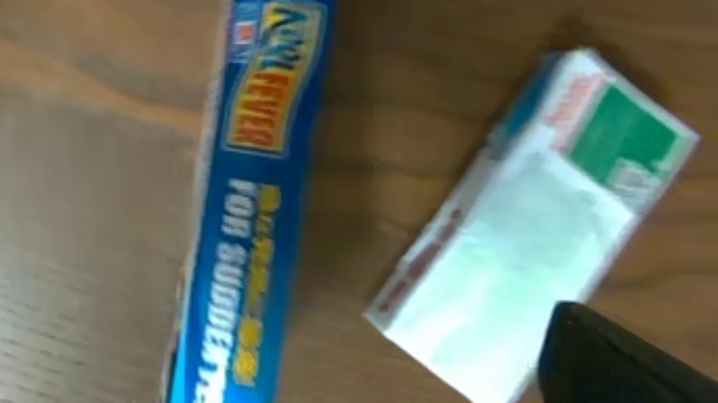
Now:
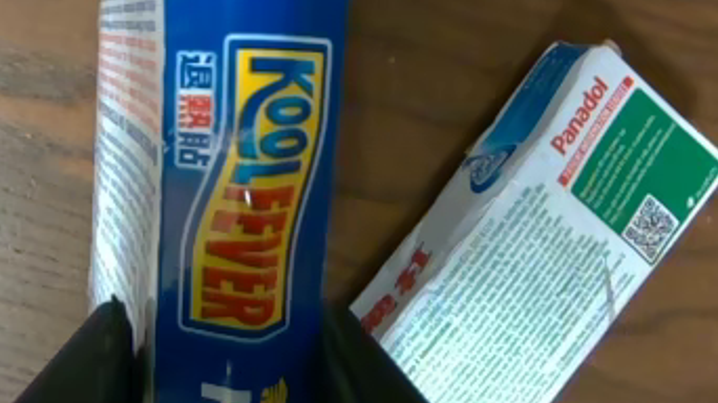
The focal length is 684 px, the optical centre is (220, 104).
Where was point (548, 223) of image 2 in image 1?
[546, 180]
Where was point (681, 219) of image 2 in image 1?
[653, 177]
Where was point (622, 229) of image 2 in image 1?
[605, 185]
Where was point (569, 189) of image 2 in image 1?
[561, 155]
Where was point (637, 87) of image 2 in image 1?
[610, 79]
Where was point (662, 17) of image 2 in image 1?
[631, 33]
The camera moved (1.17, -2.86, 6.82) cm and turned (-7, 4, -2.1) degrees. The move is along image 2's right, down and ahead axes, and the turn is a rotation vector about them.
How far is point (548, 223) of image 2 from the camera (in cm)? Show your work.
Match in image 1: (546, 180)
Lens distortion: small
Corrected for the turn = (546, 180) rotated by (7, -4, 2.1) degrees = (486, 106)
Disparity in y = 106 - 223 = -117 px
Pixels from centre = 106 - 104 = 2 px
Depth = (focal length * move down - pixels from centre * move ahead) / disparity = (684 * (-2.86) - 2 * 6.82) / (-117) = (-1956.24 - 13.64) / (-117) = -1969.88 / (-117) = 16.8 cm
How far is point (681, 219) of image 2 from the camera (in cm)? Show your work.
Match in image 1: (653, 177)
Lens distortion: small
Corrected for the turn = (653, 177) rotated by (7, -4, 2.1) degrees = (585, 106)
Disparity in y = 106 - 219 = -113 px
Pixels from centre = 106 - 104 = 2 px
Depth = (focal length * move down - pixels from centre * move ahead) / disparity = (684 * (-2.86) - 2 * 6.82) / (-113) = (-1956.24 - 13.64) / (-113) = -1969.88 / (-113) = 17.4 cm
